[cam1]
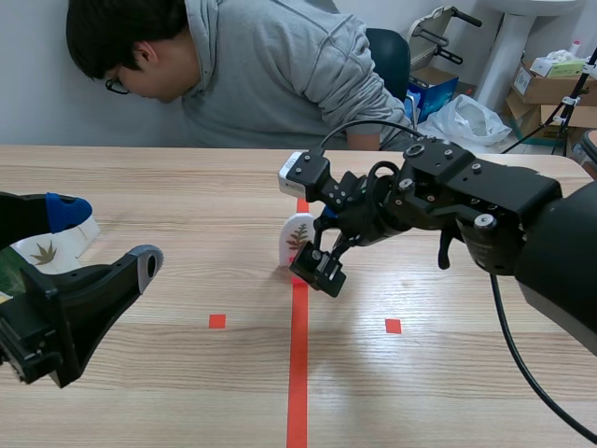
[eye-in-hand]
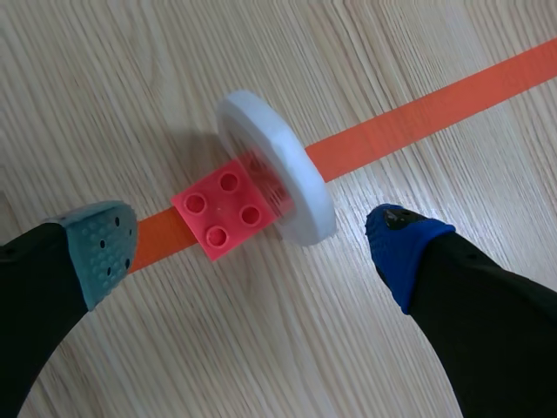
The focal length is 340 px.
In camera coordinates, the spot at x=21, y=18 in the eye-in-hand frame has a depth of 158 millimeters.
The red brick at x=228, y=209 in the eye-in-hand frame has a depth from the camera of 151 millimeters.
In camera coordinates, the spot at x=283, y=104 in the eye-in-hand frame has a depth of 178 millimeters.
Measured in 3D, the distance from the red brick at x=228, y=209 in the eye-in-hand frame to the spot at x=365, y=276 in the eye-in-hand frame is 84 millimeters.
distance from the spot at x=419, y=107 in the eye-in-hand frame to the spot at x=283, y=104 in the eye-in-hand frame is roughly 78 millimeters
